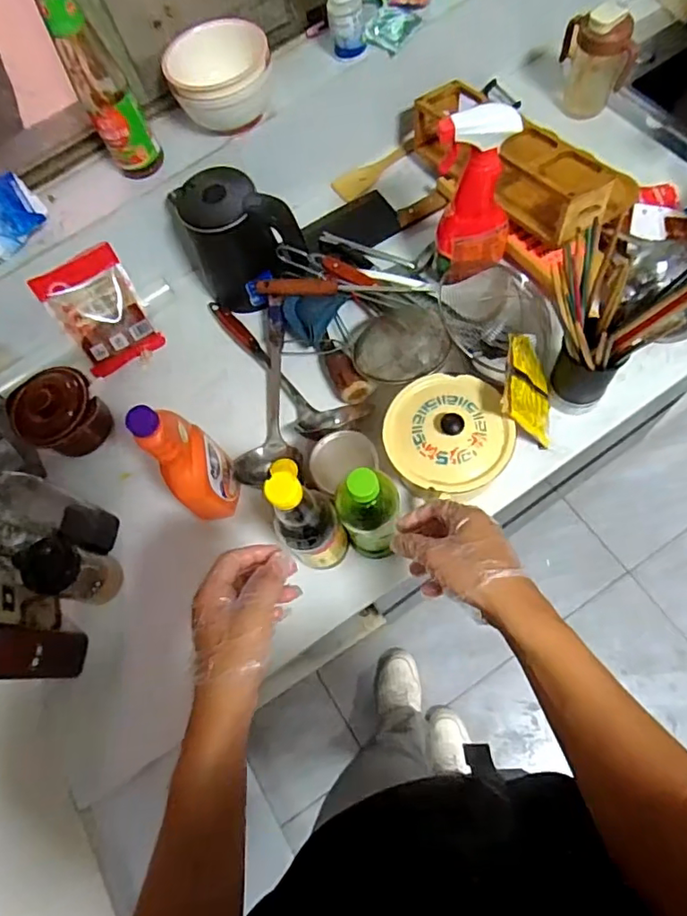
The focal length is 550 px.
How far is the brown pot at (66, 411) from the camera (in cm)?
77.0
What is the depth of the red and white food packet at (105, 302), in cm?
81.1
